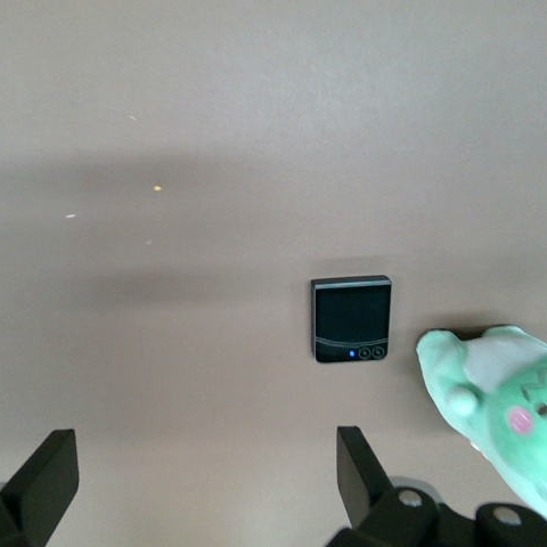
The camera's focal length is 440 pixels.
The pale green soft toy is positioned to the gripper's right.
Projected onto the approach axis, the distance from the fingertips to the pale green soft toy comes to 132 mm.
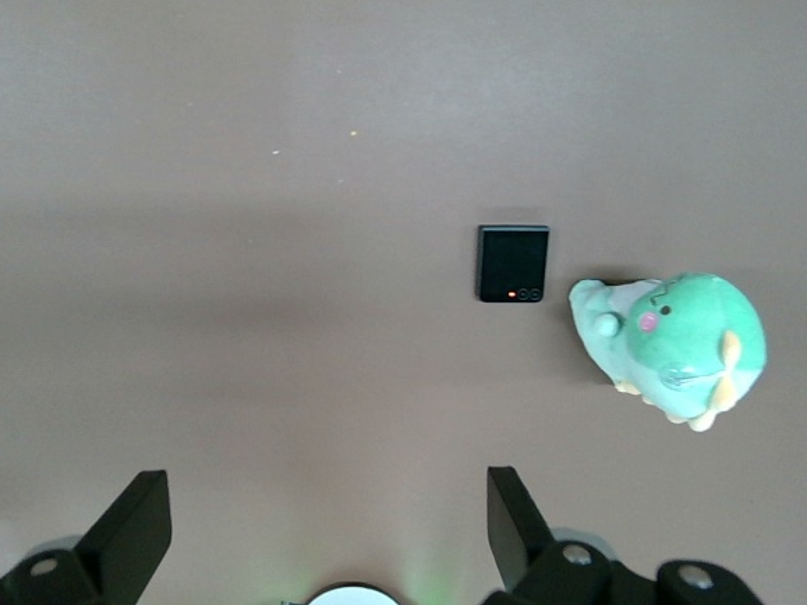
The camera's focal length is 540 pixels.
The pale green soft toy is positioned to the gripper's right.
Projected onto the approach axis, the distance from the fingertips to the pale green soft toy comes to 265 mm.
